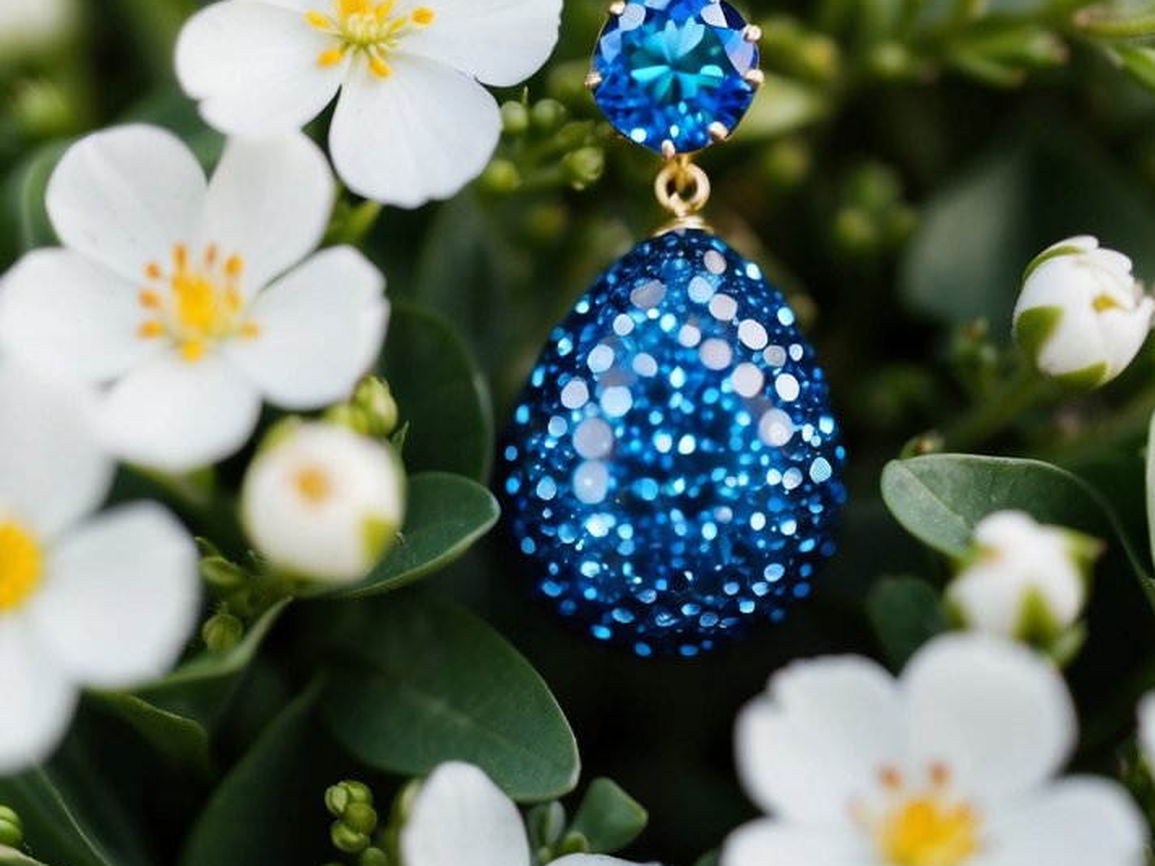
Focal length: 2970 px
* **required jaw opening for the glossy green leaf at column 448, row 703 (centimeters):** 0.8
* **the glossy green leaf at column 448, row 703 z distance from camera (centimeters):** 14.0
